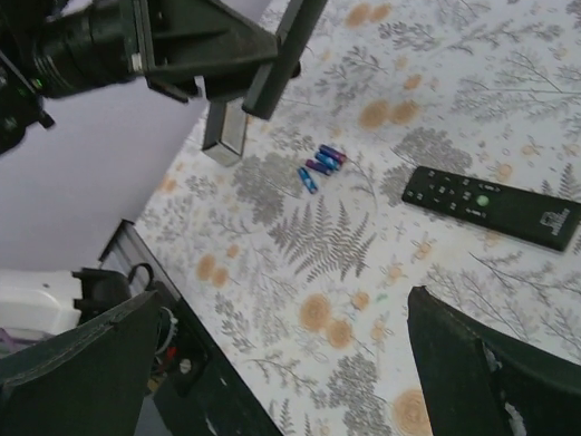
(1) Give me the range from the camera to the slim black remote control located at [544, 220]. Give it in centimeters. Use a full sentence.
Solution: The z-distance from the camera to the slim black remote control located at [544, 220] is 33.1 cm.
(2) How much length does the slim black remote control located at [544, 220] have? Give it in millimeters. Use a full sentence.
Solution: The longest measurement of the slim black remote control located at [544, 220] is around 149 mm.
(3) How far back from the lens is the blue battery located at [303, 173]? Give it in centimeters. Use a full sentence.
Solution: The blue battery located at [303, 173] is at a depth of 54.2 cm.
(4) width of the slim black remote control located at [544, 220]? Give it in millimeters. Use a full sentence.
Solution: Measured across, the slim black remote control located at [544, 220] comes to 38 mm.
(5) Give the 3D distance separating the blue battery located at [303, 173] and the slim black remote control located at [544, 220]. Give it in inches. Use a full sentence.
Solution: The blue battery located at [303, 173] and the slim black remote control located at [544, 220] sit about 11.1 in from each other.
